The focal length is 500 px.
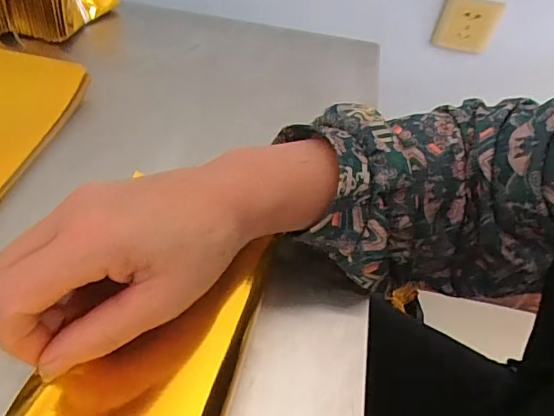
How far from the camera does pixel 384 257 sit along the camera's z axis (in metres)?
0.30

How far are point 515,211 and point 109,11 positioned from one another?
0.45 meters

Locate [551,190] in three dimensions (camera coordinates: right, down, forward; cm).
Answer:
(15.8, -1.1, 28.9)

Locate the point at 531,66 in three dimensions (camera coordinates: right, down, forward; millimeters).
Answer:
(435, -242, 839)

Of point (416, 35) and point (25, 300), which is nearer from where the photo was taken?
point (25, 300)

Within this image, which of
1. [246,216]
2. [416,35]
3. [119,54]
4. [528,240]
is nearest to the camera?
[246,216]

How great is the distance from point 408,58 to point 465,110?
0.48 meters

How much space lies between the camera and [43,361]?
229 millimetres

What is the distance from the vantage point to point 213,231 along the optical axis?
242 mm

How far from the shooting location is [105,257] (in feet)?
0.71

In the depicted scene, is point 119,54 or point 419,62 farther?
point 419,62

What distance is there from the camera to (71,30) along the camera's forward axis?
1.544ft

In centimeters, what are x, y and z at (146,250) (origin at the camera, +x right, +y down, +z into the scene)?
(-5.8, 1.9, 22.2)

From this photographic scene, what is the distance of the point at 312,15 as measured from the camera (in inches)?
26.95

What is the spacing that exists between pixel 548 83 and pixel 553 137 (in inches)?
26.77

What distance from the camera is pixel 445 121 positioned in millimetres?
345

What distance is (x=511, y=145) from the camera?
0.31 meters

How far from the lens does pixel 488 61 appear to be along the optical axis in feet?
2.68

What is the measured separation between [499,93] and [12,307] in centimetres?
87.7

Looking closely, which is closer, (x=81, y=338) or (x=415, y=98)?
(x=81, y=338)

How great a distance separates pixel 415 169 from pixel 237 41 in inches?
10.63

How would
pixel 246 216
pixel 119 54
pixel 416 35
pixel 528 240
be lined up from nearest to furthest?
pixel 246 216 < pixel 528 240 < pixel 119 54 < pixel 416 35

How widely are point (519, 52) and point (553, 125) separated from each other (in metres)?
0.61
